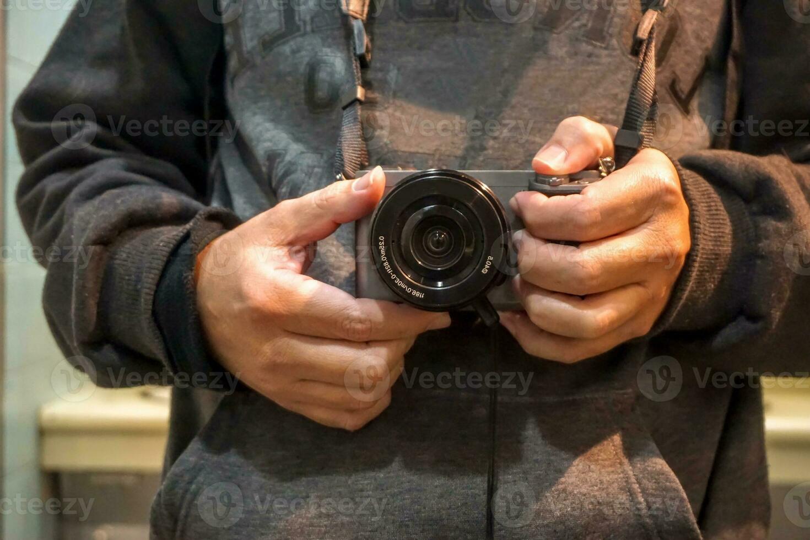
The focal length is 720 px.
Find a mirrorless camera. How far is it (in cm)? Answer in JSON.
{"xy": [449, 236], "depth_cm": 30.7}
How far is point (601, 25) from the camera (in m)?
0.35
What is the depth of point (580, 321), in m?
0.30
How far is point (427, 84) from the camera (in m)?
0.35
